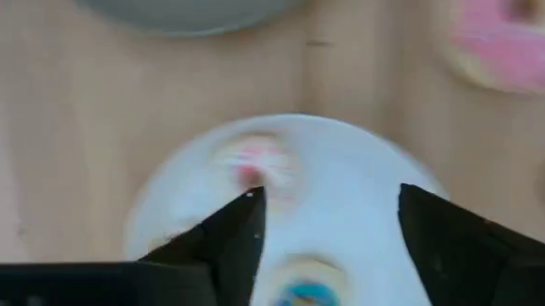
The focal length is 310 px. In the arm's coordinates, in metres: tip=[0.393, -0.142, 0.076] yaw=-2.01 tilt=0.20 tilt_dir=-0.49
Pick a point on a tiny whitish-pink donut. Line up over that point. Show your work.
Tiny whitish-pink donut: pixel (254, 165)
Where the gripper would land: (317, 154)
Error right in the image ≈ -0.036 m
Error up in the image ≈ -0.005 m
Image right, in the arm's axes = (cos(yaw), sin(yaw)) = (cos(-2.01), sin(-2.01)) = (-0.425, -0.905)
Image up, in the arm's axes = (-sin(yaw), cos(yaw)) = (0.905, -0.425)
Move = error right · image right + error up · image up = -0.036 · (-0.425, -0.905) + (-0.005) · (0.905, -0.425) = (0.011, 0.035) m
Goal = tip + move = (0.393, -0.142) + (0.011, 0.035) = (0.404, -0.107) m
Length of the move = √(0.011² + 0.035²) = 0.037 m
Lined up to begin with (within 0.02 m)? 0.037 ≥ 0.02, so no
